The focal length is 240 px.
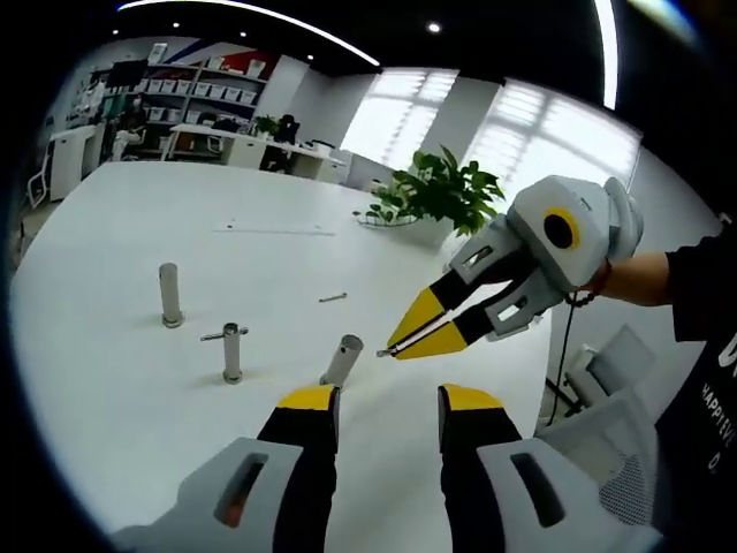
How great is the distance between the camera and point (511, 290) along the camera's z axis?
0.16m

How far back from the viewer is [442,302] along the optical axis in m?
0.16

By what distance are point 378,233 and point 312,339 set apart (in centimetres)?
53.7

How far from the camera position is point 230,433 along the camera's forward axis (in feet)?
0.44

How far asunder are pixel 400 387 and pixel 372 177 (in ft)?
5.61

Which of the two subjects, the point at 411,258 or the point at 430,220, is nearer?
the point at 411,258

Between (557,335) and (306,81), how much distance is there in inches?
253.07

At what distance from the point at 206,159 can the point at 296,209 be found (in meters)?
4.02

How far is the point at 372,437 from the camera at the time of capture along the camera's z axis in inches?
7.56

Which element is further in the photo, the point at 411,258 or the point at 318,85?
the point at 318,85

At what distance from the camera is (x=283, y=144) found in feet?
9.03

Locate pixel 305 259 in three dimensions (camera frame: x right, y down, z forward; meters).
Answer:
(-0.138, -0.037, 0.416)

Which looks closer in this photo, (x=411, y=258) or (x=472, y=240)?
(x=472, y=240)

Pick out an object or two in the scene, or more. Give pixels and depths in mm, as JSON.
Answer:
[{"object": "loose cotter pin", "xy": [332, 296], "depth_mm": 360}, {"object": "green plant", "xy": [438, 191], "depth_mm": 780}, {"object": "white power strip", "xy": [276, 230], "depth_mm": 459}]

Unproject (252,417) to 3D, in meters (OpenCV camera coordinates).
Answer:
(-0.109, 0.113, 0.157)

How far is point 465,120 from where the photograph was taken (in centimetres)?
239.4

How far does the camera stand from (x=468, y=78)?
7.479 ft

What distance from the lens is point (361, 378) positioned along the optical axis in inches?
9.87
